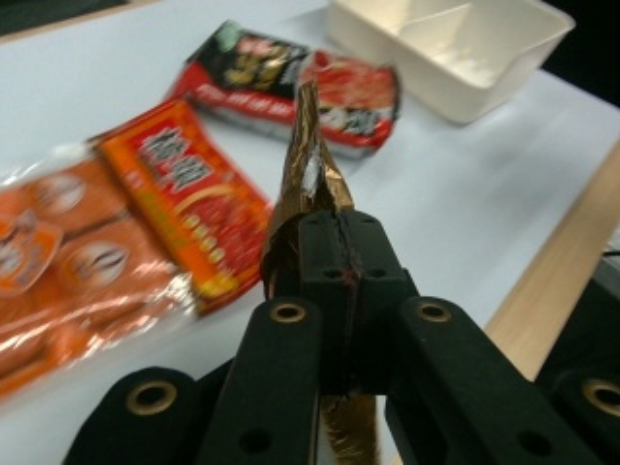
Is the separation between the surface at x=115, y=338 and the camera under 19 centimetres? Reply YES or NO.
NO
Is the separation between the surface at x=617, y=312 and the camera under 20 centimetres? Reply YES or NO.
NO
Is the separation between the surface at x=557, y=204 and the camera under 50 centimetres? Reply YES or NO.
YES
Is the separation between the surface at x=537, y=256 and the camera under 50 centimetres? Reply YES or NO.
YES
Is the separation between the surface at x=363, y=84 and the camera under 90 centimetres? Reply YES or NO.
YES
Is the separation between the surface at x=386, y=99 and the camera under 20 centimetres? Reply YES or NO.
NO
